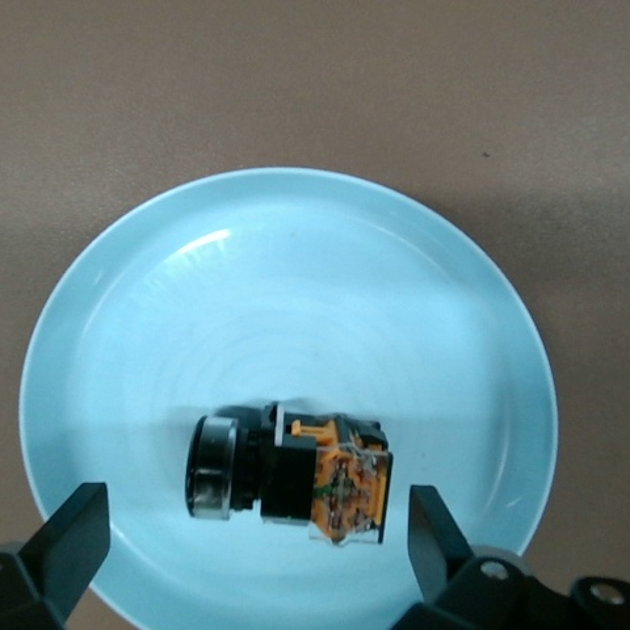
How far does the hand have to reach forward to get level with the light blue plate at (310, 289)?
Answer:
2.2 centimetres
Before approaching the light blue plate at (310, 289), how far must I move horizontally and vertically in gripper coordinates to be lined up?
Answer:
right by 1.7 centimetres, up by 7.2 centimetres
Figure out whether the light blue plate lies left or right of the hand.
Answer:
right
